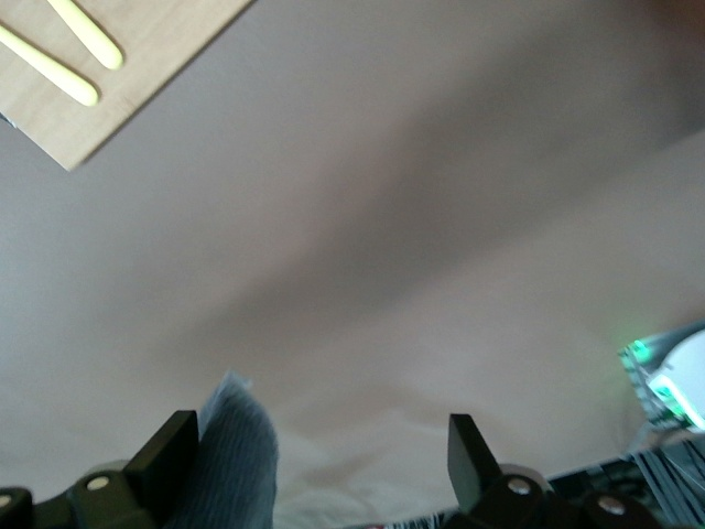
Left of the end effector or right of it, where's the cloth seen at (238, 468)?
left
